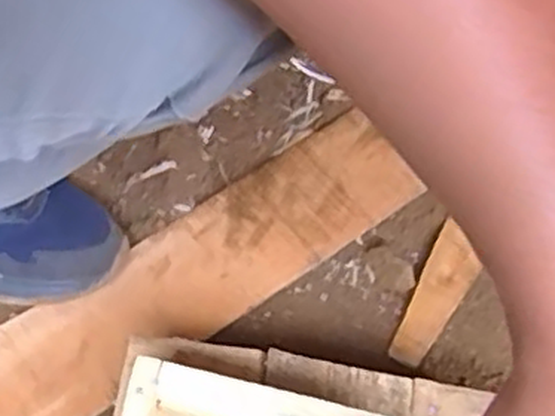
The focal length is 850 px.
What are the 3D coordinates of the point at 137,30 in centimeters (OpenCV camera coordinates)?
(-4.5, -5.8, 27.3)

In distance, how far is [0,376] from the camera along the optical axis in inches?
22.52

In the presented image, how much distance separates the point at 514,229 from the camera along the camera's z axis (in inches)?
8.93

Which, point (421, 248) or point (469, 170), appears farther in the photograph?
point (421, 248)

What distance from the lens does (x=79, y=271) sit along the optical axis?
23.77 inches

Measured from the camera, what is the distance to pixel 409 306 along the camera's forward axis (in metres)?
0.67

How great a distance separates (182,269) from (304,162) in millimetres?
146

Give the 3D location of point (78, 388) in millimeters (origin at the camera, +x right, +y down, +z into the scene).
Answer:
(-141, 128, 583)

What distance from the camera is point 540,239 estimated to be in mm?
224

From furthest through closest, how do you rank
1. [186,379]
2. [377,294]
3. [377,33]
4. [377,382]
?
[377,294] → [377,382] → [186,379] → [377,33]

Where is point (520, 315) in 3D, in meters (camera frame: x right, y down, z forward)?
(0.065, 0.029, 0.236)

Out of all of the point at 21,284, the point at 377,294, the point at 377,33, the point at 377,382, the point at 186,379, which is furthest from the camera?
the point at 377,294

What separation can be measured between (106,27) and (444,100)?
11.4cm

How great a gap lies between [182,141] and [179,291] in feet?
0.47

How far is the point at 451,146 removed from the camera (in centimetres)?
22.8

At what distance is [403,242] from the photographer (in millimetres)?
715

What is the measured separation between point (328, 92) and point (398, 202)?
0.395 ft

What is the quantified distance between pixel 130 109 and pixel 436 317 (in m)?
0.43

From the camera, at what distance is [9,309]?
0.60m

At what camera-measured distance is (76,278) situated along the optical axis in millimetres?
605

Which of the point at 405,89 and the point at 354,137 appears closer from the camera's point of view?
the point at 405,89

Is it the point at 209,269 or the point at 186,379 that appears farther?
the point at 209,269
